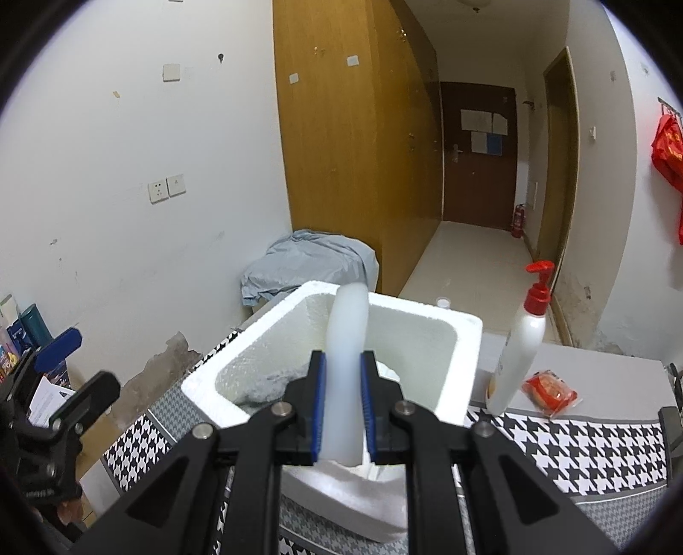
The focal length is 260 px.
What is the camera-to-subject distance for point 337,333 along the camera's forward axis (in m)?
0.133

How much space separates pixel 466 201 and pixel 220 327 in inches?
132.55

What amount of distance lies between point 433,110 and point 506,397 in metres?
2.986

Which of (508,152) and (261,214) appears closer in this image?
(261,214)

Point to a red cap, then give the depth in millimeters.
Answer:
(537, 300), 205 millimeters

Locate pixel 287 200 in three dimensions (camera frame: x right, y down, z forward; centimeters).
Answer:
(-33.4, -54.7, 149.9)

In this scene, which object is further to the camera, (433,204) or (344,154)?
(433,204)

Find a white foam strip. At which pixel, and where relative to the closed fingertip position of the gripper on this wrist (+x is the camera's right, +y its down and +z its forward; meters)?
[347, 342], offset (0.001, -0.011, -0.002)

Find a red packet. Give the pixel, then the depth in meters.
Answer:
(551, 391), 0.251 meters

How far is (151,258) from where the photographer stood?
0.835 meters

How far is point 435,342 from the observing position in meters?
0.212

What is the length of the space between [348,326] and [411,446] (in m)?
0.077

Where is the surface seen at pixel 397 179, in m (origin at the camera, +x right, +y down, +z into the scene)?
(0.333, -0.669, 1.460)

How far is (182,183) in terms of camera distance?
0.877 meters

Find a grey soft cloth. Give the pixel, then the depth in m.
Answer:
[267,386], 0.170 m

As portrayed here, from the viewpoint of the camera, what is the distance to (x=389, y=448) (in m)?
0.065

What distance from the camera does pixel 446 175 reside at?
3146mm

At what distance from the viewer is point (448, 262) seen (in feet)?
7.694

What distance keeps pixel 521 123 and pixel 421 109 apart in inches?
70.75

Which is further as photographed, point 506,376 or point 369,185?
point 369,185

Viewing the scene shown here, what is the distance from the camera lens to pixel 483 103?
7.757 feet
